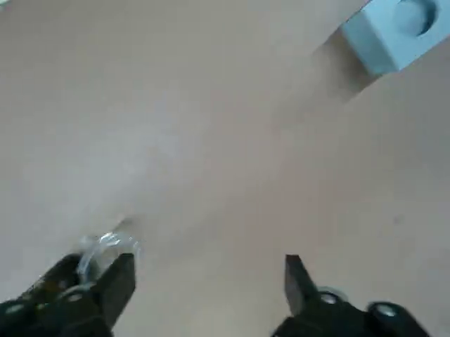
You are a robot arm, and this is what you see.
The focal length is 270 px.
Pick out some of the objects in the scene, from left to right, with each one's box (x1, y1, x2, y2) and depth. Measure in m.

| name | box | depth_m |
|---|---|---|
| clear plastic object | [77, 219, 141, 284] | 0.568 |
| light blue block | [342, 0, 450, 75] | 0.343 |

